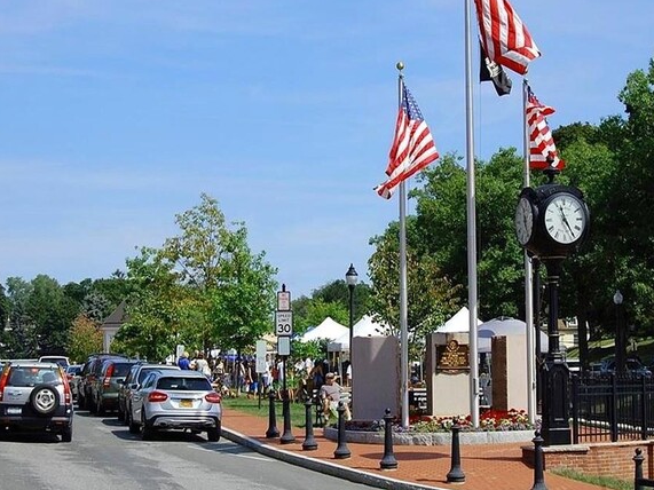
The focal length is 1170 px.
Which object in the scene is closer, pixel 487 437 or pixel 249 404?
pixel 487 437

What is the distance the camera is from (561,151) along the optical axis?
6916 cm

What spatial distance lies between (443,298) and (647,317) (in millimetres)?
10460

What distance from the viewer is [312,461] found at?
20.6 metres

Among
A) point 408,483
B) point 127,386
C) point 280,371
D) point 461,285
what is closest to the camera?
point 408,483

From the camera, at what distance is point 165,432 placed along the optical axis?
28.9 metres

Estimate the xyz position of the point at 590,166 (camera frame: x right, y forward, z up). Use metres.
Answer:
(12.44, 55.33, 3.70)

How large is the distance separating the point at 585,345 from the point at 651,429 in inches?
1596

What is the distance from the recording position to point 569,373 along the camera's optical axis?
63.9 feet

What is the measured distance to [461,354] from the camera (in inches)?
1023

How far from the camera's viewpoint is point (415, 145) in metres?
23.3

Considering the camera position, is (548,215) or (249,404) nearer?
(548,215)

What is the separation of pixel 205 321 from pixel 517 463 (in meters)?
35.2

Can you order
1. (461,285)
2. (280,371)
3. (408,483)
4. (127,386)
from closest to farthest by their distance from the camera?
(408,483), (127,386), (280,371), (461,285)

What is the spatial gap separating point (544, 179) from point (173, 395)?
123 feet

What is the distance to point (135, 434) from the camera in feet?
93.1

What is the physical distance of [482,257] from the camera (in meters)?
63.1

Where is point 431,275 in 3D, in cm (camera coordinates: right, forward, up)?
(520, 5852, -151)

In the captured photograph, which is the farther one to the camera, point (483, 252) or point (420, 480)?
point (483, 252)

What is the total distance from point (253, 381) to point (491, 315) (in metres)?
16.6

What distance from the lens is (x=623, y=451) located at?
62.2 feet

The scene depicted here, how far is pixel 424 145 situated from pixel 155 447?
27.7ft

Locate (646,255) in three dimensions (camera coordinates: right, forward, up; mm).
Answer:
(11201, 41079, -382)
